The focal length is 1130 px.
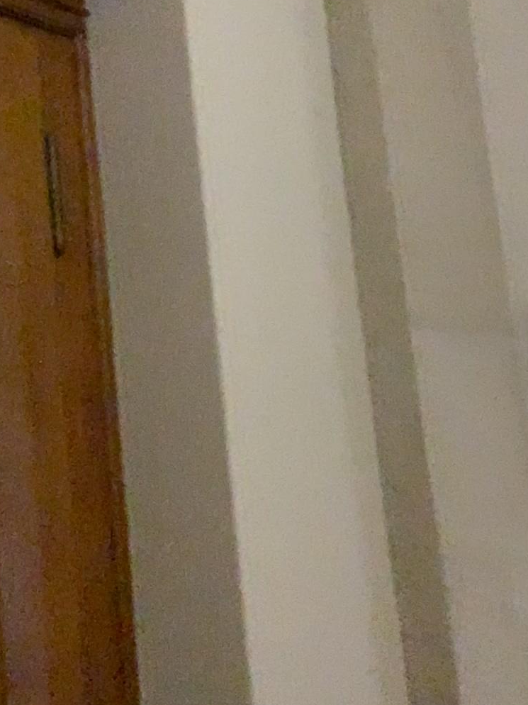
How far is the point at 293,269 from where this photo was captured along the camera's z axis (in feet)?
7.24

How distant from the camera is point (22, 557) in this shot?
6.09 feet

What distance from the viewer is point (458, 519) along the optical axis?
2343mm

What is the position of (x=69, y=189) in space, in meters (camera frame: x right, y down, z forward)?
(-0.36, -0.30, 2.10)

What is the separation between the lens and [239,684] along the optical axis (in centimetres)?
190

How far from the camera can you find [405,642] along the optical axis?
227cm

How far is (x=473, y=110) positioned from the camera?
2785mm

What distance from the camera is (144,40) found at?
2.06 metres

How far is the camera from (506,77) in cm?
329

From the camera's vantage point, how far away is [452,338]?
96.5 inches

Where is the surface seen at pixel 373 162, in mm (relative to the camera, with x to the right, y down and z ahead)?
(229, -398, 2348)

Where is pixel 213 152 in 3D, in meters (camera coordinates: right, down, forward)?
(-0.09, -0.36, 2.04)

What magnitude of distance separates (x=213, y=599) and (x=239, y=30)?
107cm

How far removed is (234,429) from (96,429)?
0.92 ft
